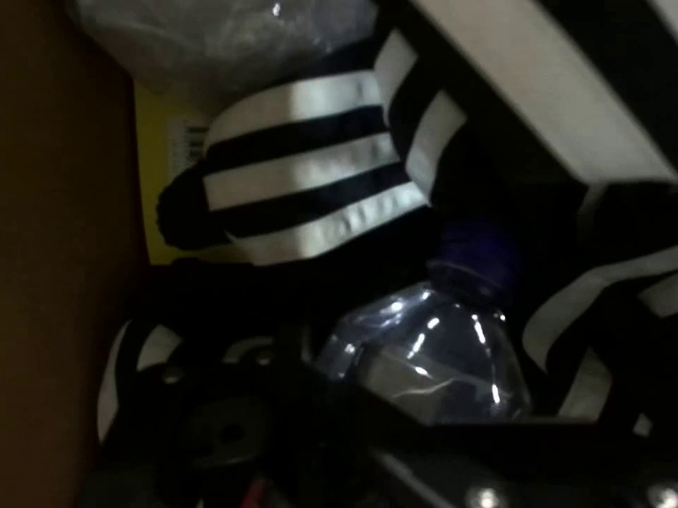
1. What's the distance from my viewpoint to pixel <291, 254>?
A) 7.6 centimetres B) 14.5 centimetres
B)
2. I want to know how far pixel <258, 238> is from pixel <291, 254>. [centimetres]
1.0 centimetres
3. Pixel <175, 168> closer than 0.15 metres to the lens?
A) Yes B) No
B)
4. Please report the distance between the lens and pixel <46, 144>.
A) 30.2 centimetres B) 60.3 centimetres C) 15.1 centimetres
C)
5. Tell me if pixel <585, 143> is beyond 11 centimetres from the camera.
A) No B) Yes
A)
